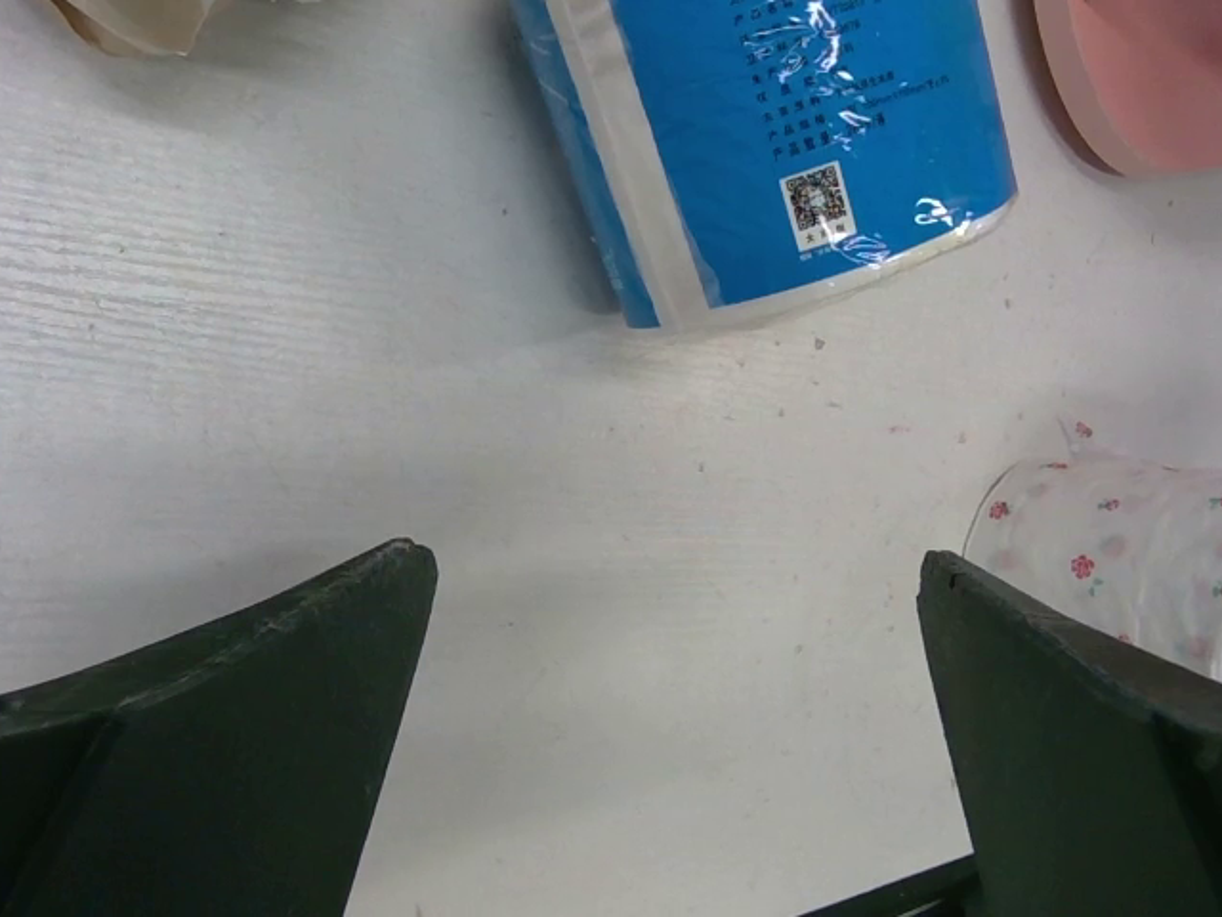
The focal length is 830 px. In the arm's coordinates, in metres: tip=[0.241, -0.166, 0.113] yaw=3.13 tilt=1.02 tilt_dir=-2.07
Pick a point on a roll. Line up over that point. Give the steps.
Roll: pixel (779, 128)
Going straight down, the gripper lands at: (461, 515)
Gap right in the image ≈ 0.030 m
Gap up in the image ≈ 0.085 m
Image right, in the arm's axes = (cos(yaw), sin(yaw)) = (cos(3.13), sin(3.13)) = (-1.000, 0.012)
Image up, in the arm's axes = (-sin(yaw), cos(yaw)) = (-0.012, -1.000)
Move = gap right × image right + gap up × image up = 0.030 × (-1.000, 0.012) + 0.085 × (-0.012, -1.000) = (-0.031, -0.085) m
New position = tip + move = (0.241, -0.166) + (-0.031, -0.085) = (0.210, -0.251) m
Length of the move = √((-0.031)² + (-0.085)²) = 0.090 m
Lined up already (within 0.02 m)? 0.090 ≥ 0.02, so no
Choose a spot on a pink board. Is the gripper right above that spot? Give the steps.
Pink board: pixel (1207, 85)
Going straight down, the gripper lands at: (461, 515)
Gap right in the image ≈ 0.370 m
Gap up in the image ≈ 0.203 m
Image right, in the arm's axes = (cos(yaw), sin(yaw)) = (cos(3.13), sin(3.13)) = (-1.000, 0.012)
Image up, in the arm's axes = (-sin(yaw), cos(yaw)) = (-0.012, -1.000)
Move = gap right × image right + gap up × image up = 0.370 × (-1.000, 0.012) + 0.203 × (-0.012, -1.000) = (-0.372, -0.199) m
New position = tip + move = (0.241, -0.166) + (-0.372, -0.199) = (-0.131, -0.365) m
Length of the move = √((-0.372)² + (-0.199)²) = 0.422 m
Lined up (within 0.02 m)? 0.422 ≥ 0.02, so no
